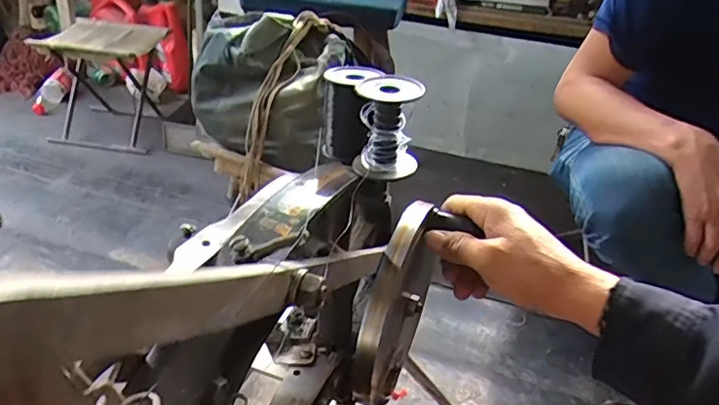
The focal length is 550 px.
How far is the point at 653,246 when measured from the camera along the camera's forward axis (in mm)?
720

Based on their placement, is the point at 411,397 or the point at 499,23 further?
the point at 499,23

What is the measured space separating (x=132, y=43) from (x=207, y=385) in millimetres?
1284

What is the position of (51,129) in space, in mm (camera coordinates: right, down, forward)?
(-811, -191, 1447)

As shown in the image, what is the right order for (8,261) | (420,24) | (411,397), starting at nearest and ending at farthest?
(411,397) < (8,261) < (420,24)

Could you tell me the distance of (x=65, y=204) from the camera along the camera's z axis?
1242 millimetres

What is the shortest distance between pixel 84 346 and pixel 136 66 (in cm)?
160.2

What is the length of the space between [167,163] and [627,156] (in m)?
1.061

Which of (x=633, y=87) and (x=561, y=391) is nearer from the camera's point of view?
(x=633, y=87)

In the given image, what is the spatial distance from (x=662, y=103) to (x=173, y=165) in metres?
1.071

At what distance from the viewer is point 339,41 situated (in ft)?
3.041

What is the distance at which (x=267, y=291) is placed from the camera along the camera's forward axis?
22.4 cm

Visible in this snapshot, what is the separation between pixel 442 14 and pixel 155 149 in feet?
2.527

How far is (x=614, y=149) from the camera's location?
72.0 cm

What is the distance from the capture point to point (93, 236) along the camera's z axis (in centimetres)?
118.9

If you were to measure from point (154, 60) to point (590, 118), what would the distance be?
131.1cm

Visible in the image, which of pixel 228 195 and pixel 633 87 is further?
pixel 228 195

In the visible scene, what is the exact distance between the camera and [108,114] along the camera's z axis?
1510mm

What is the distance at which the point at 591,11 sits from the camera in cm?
89.0

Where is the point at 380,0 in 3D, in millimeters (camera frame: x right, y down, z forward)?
(44, -426, 1159)

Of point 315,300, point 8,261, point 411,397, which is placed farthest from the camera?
point 8,261

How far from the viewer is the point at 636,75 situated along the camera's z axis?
0.727 metres

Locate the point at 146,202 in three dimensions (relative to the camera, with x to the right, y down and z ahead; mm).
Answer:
(-502, -1, 1297)
